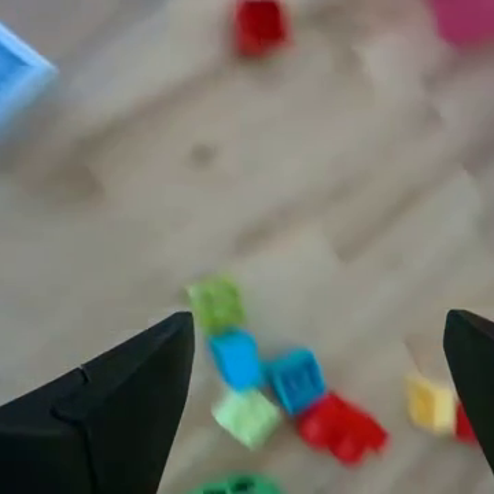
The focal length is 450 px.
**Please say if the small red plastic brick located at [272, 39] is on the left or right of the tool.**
left

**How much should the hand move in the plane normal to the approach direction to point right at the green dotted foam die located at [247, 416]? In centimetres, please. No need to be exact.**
3 centimetres to the left, 15 centimetres down

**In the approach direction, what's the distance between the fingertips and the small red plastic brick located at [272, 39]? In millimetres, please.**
236 millimetres

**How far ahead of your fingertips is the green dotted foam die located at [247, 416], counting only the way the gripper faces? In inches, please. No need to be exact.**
6 inches

